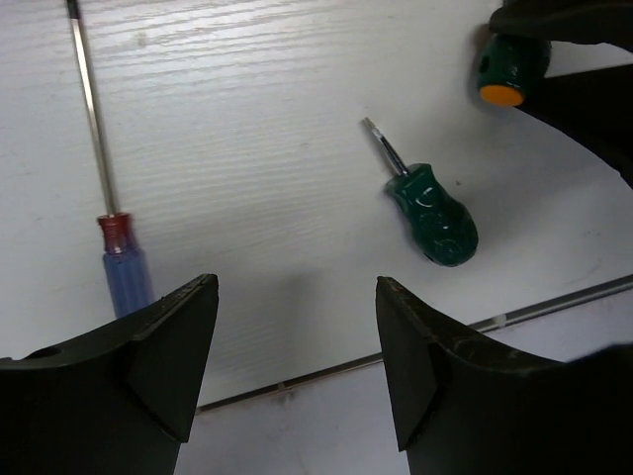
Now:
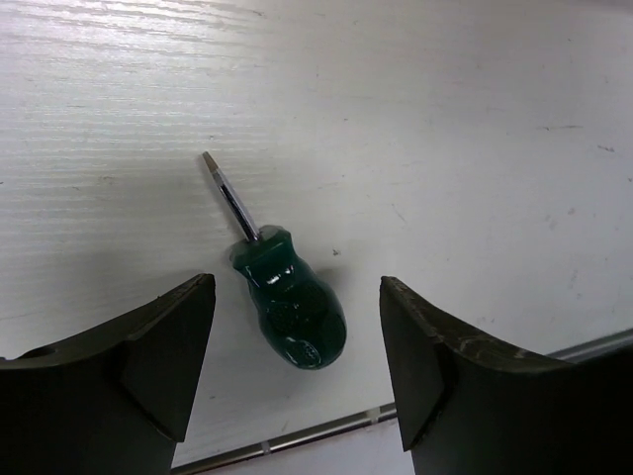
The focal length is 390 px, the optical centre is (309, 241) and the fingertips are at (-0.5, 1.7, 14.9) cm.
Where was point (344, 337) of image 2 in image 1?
[476, 240]
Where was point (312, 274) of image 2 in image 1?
[446, 195]
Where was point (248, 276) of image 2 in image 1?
[404, 198]
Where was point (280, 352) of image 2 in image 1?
[427, 256]
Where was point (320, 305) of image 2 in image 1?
[455, 217]
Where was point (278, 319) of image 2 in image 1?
[426, 228]
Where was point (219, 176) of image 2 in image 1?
[376, 133]
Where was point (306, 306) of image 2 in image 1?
[444, 218]
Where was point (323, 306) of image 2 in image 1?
[457, 217]
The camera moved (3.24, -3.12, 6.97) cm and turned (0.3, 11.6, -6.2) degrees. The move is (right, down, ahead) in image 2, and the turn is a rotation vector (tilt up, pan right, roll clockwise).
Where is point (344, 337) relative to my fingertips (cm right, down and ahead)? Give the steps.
Same point in image 1: (476, 240)
Lens distortion: small
Without the rotation = (476, 240) rotated by (-0.3, -11.6, 6.2) degrees = (388, 255)
Disparity in y = 255 - 337 = -82 px
Pixels from centre = 255 - 241 = 14 px
Depth = (focal length * move down - pixels from centre * move ahead) / disparity = (390 * (-3.12) - 14 * 6.97) / (-82) = (-1216.8 - 97.58) / (-82) = -1314.38 / (-82) = 16.0 cm
Right of the camera = (x - centre x) * depth / focal length = (344 - 309) * 16.0 / 390 = 1.4 cm
Down from the camera = (y - centre y) * depth / focal length = (337 - 241) * 16.0 / 390 = 3.9 cm
Offset = (right, down, depth) - fingertips = (1.4, 3.9, 16.0) - (-0.5, 1.7, 14.9) = (1.9, 2.2, 1.1) cm
Between the fingers? no
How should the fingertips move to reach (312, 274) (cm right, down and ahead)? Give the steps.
Same point in image 1: (446, 195)
Lens distortion: small
Without the rotation = (446, 195) rotated by (-0.3, -11.6, 6.2) degrees = (366, 209)
Disparity in y = 209 - 274 = -65 px
Pixels from centre = 209 - 241 = -32 px
Depth = (focal length * move down - pixels from centre * move ahead) / disparity = (390 * (-3.12) - (-32) * 6.97) / (-65) = (-1216.8 - (-223.04)) / (-65) = -993.76 / (-65) = 15.3 cm
Right of the camera = (x - centre x) * depth / focal length = (312 - 309) * 15.3 / 390 = 0.1 cm
Down from the camera = (y - centre y) * depth / focal length = (274 - 241) * 15.3 / 390 = 1.3 cm
Offset = (right, down, depth) - fingertips = (0.1, 1.3, 15.3) - (-0.5, 1.7, 14.9) = (0.6, -0.4, 0.4) cm
Between the fingers? maybe
